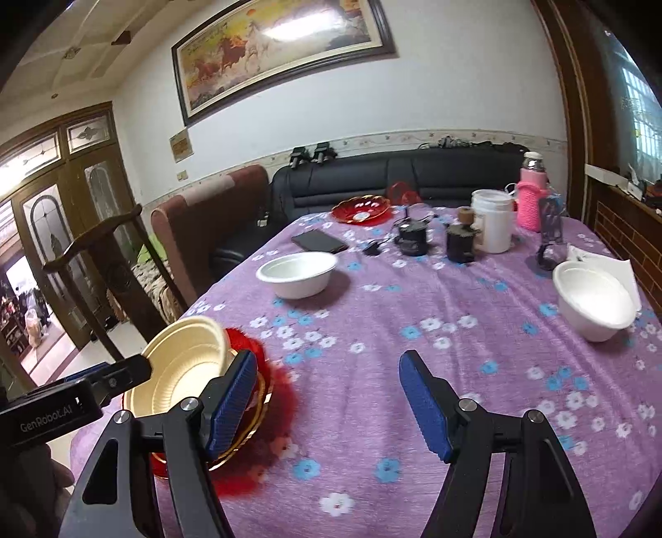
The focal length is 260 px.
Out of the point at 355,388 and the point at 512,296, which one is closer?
the point at 355,388

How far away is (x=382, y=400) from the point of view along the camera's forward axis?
0.751ft

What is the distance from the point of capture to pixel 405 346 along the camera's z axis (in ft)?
0.930

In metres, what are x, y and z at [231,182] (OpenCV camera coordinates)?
(-0.629, -0.689, 1.513)

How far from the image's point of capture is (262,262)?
54.5 centimetres

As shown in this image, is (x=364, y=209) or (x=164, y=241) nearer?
(x=364, y=209)

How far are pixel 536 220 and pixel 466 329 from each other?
15.81 inches

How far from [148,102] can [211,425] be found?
3.263 metres

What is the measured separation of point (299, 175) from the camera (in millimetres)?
1577

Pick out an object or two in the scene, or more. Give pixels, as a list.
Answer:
- white napkin (612, 265)

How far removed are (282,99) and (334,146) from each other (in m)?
0.565

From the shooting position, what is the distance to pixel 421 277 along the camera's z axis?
390 millimetres

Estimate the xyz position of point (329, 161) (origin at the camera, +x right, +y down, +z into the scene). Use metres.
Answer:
(0.024, -0.832, 1.556)

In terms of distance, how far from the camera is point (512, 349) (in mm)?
232

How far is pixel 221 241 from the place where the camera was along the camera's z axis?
147.7cm

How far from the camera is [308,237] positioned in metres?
0.621

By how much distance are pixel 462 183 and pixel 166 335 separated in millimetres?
1528

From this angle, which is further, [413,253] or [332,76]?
[332,76]
